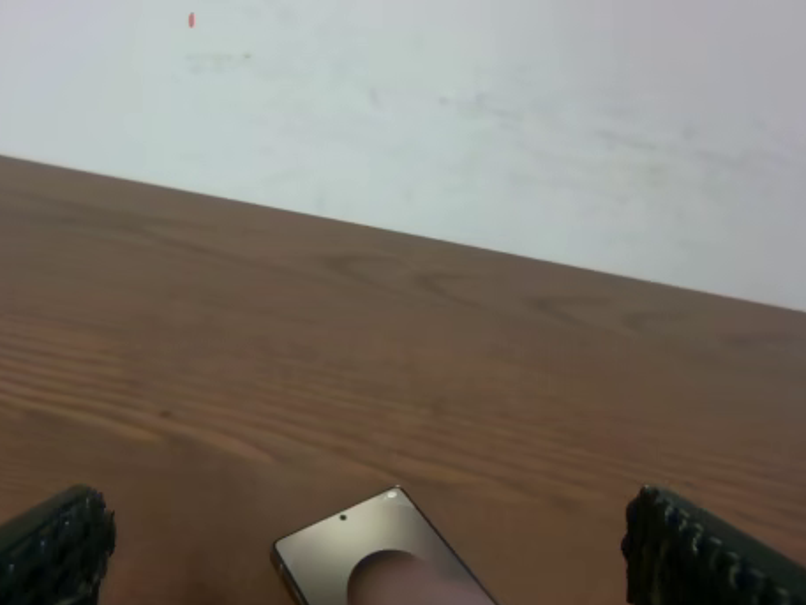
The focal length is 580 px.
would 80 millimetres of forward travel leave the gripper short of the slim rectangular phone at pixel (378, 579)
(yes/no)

Yes

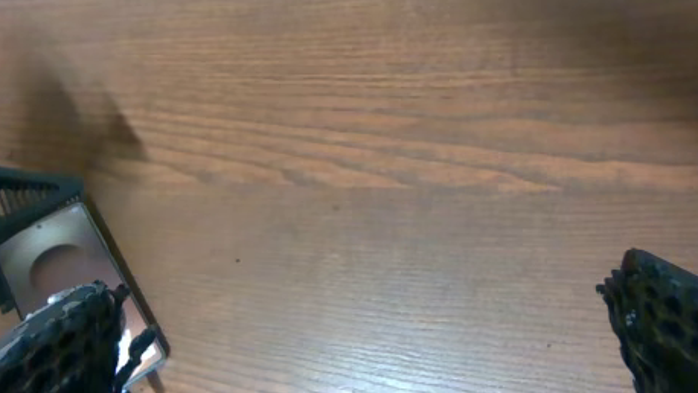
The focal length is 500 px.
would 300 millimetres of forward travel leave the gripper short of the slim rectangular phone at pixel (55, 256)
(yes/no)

No

